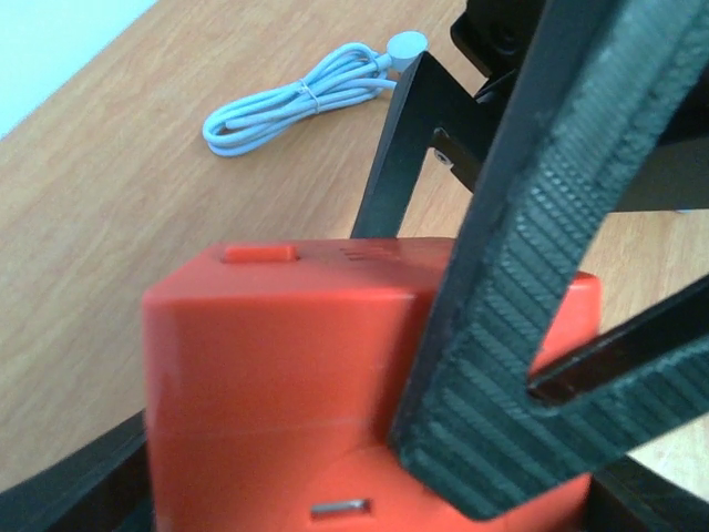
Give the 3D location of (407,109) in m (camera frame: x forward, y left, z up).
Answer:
(0.111, -0.014, 0.039)

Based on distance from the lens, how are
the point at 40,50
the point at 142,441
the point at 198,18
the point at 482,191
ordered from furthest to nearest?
the point at 198,18 → the point at 40,50 → the point at 142,441 → the point at 482,191

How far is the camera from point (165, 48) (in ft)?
1.49

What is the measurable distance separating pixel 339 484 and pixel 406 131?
8.5 centimetres

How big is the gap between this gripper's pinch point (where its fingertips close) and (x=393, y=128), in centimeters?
7.1

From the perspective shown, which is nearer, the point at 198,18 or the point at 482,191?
the point at 482,191

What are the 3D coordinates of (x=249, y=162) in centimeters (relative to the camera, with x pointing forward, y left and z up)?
(37.6, 8.8, 8.7)

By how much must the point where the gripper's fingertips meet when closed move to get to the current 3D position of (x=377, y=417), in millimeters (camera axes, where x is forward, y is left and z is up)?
(-43, -3, 15)

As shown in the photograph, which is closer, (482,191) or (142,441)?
(482,191)

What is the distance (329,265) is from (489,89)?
0.09 meters

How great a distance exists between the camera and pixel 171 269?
332 millimetres

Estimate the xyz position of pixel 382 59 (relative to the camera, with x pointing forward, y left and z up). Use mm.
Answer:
(381, -28, 179)

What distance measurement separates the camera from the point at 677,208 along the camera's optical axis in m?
0.10

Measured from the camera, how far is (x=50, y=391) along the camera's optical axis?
0.29 meters

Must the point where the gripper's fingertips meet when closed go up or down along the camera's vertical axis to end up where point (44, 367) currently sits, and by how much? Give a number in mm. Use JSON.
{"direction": "down", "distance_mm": 40}

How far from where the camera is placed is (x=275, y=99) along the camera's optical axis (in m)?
0.37

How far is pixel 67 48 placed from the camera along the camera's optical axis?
0.43 m

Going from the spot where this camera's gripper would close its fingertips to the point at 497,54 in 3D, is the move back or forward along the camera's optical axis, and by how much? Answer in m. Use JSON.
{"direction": "forward", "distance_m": 0.020}

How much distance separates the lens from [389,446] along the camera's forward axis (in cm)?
5.1

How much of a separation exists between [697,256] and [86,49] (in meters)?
0.59

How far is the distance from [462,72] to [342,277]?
0.41m

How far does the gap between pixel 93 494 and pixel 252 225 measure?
294 mm

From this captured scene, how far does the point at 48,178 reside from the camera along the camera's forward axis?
38.1 centimetres

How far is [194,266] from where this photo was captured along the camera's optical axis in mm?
66

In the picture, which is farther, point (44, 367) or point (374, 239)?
point (44, 367)

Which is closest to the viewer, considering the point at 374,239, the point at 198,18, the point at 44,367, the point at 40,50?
the point at 374,239

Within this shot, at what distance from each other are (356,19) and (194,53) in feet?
0.57
